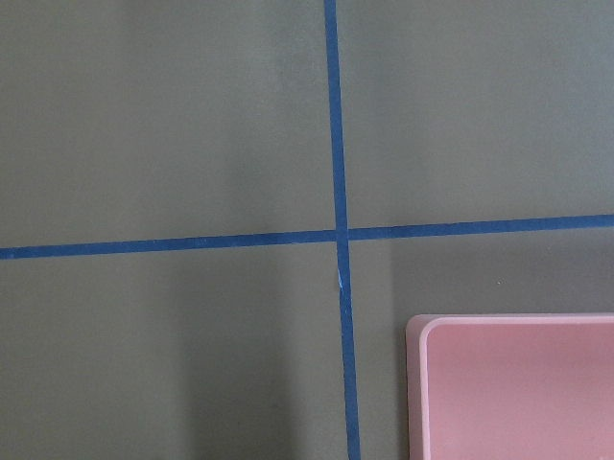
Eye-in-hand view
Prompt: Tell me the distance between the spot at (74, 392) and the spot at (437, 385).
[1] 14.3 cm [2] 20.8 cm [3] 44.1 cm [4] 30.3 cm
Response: [4]

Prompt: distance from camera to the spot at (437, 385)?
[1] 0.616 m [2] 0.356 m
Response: [2]

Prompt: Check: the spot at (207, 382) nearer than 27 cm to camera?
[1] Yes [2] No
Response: [2]

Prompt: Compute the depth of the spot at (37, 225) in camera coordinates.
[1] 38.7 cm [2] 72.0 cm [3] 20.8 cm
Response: [1]

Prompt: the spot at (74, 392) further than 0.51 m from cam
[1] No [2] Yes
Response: [1]

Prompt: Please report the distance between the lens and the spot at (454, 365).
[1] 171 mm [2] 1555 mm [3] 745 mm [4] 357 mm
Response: [4]

